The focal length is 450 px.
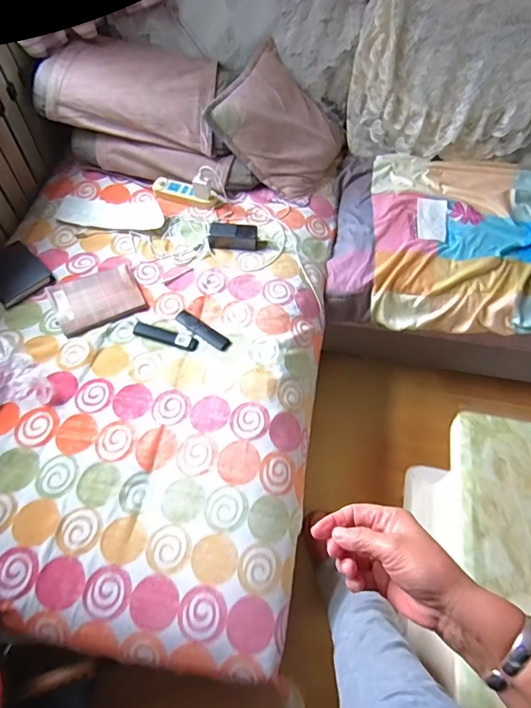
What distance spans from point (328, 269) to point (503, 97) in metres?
0.682

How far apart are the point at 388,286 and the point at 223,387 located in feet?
1.697

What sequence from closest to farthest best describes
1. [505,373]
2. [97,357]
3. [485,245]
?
[97,357], [485,245], [505,373]

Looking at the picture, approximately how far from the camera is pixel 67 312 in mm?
1065

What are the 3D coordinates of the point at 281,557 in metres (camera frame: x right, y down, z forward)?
(0.030, 0.384, 0.851)

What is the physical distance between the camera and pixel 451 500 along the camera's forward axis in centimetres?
109.5

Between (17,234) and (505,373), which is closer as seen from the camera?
(17,234)

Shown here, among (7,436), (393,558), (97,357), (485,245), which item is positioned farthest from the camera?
(485,245)

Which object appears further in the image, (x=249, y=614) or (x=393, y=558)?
(x=249, y=614)

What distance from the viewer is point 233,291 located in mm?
1133

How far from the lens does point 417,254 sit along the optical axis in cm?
121.6

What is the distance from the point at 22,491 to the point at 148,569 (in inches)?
11.58

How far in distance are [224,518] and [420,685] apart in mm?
417

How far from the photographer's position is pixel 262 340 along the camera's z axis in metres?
1.049

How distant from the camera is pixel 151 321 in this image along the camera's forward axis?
1.082 metres

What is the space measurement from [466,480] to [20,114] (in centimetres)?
142.0

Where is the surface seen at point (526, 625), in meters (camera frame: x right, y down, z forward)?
(0.192, 0.199, 0.332)

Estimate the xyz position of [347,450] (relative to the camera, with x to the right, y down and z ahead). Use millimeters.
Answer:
(253, 296, 1388)

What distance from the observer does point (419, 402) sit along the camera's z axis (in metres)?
1.428

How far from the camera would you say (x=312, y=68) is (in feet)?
4.431

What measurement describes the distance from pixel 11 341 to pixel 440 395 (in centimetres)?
121.2

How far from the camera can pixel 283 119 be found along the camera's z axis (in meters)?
1.317
